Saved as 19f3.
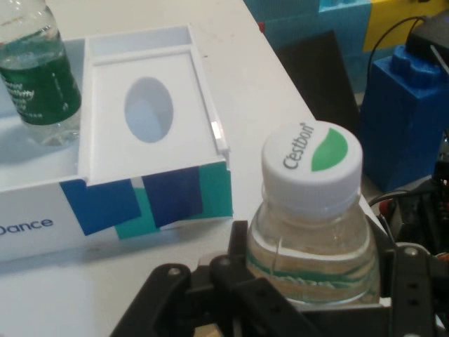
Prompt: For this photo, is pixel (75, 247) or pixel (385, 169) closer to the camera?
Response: pixel (75, 247)

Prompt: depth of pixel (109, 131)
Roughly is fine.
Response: 13 in

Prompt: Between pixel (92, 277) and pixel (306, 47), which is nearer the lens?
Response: pixel (92, 277)

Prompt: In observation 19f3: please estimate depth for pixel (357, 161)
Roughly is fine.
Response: 5 in

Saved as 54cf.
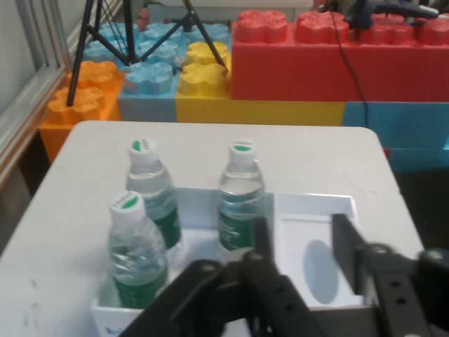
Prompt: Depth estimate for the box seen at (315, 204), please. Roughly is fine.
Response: 23 in

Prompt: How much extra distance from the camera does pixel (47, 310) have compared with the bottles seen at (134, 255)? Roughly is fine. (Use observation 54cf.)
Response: 4 in

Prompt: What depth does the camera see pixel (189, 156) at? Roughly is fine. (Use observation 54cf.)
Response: 30 in

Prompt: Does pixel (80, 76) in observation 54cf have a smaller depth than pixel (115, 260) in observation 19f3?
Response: no

